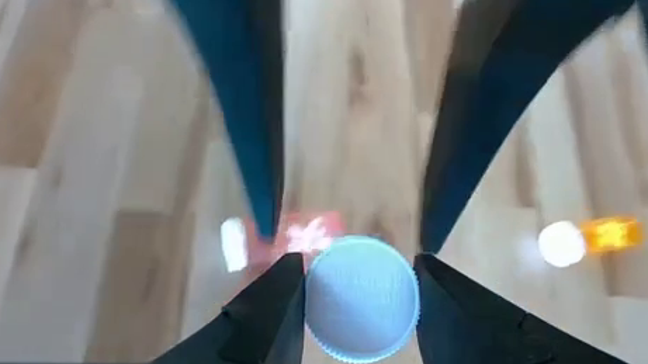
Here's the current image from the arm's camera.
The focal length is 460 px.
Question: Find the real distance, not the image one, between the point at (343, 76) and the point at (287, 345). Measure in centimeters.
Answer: roughly 26 centimeters

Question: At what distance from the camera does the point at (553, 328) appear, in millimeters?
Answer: roughly 69 millimeters

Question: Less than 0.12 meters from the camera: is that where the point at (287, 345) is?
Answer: yes

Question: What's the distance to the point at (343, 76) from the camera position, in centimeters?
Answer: roughly 32 centimeters

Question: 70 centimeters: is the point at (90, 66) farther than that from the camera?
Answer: no

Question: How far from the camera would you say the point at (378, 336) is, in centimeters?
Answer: roughly 10 centimeters

